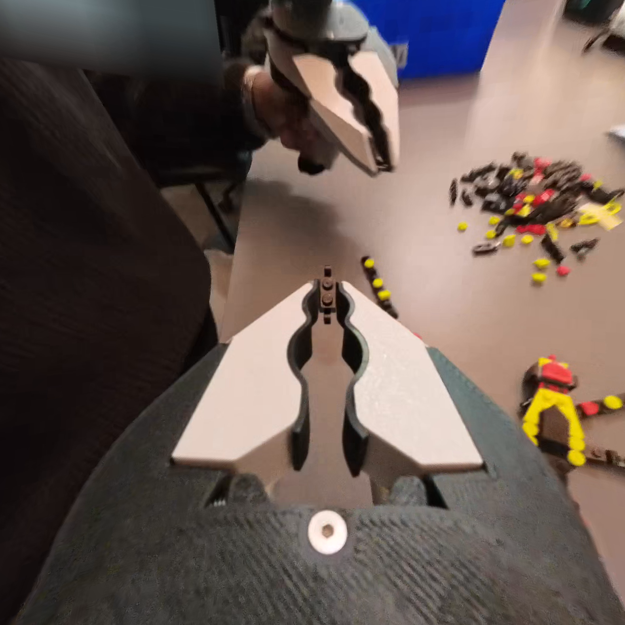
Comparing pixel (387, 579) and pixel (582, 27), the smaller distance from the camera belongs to pixel (387, 579).
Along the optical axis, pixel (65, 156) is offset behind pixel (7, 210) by 3 centimeters.
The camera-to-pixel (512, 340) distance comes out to 23 centimeters.
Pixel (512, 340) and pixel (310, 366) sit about 16 centimeters from each other.
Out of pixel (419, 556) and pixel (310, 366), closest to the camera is pixel (419, 556).
